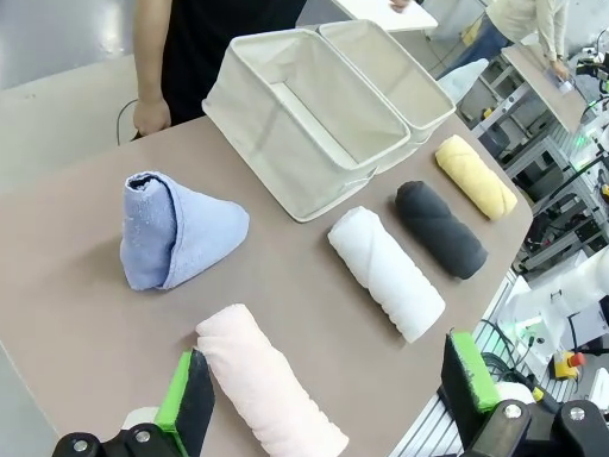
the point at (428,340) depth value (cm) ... 70
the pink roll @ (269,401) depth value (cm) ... 44
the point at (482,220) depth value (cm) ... 95
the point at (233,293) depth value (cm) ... 57
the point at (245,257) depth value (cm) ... 60
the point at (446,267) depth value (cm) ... 78
